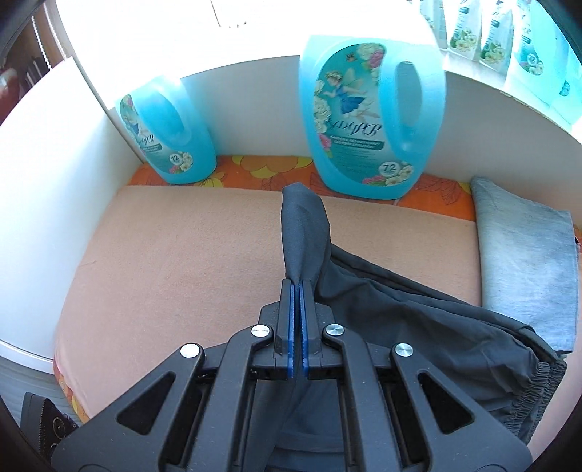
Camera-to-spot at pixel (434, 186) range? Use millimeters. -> 296 mm
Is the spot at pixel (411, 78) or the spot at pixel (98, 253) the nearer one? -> the spot at pixel (411, 78)
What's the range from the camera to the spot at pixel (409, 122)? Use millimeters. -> 202 mm
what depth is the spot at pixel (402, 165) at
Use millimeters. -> 244 mm
